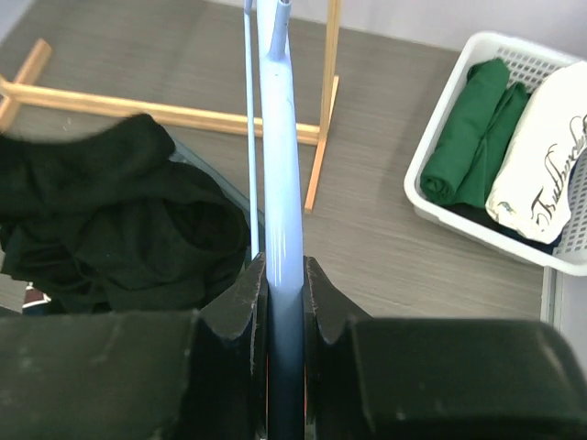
1. From the camera, how far is the surface at (304, 412)? Measure in millimetres.
98mm
2. What is the depth value of the surface at (420, 42)? Measure in millimetres.
712mm
3. Checking: how far is the surface at (162, 421) from my camera right now? Measure in millimetres.
31mm
4. Distance of the surface at (329, 291) from the lens? Measure in millimetres.
100mm
5. Distance from the surface at (162, 421) to the surface at (420, 42)? Measure in millimetres.
819mm
6. Depth to the surface at (440, 174), please. Measure in millimetres.
511mm
7. How far from the camera would you say the surface at (62, 32) is? Measure in millimetres.
749mm
